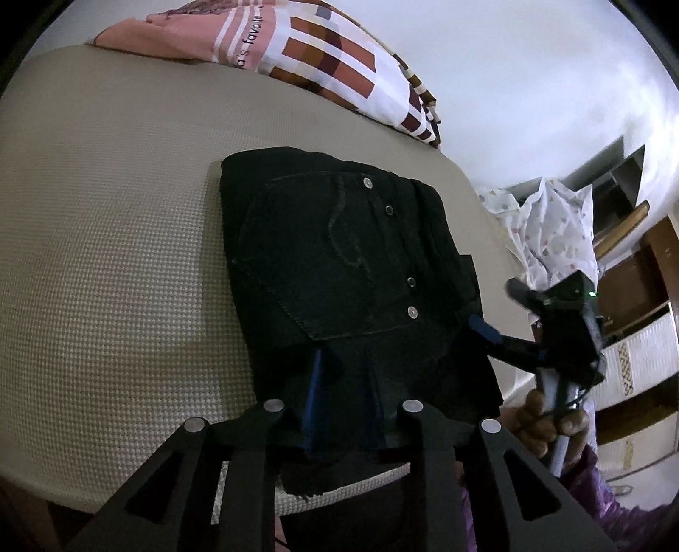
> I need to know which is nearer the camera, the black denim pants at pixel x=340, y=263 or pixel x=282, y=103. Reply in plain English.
The black denim pants at pixel x=340, y=263 is closest.
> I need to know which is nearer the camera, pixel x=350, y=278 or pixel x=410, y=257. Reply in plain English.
Pixel x=350, y=278 is closest.
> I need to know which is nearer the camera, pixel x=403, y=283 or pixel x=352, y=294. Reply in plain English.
Pixel x=352, y=294 is closest.
